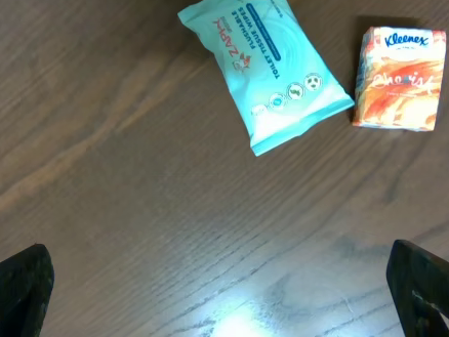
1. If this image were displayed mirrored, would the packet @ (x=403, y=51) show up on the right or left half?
left
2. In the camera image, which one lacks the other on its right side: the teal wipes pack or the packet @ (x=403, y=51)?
the packet
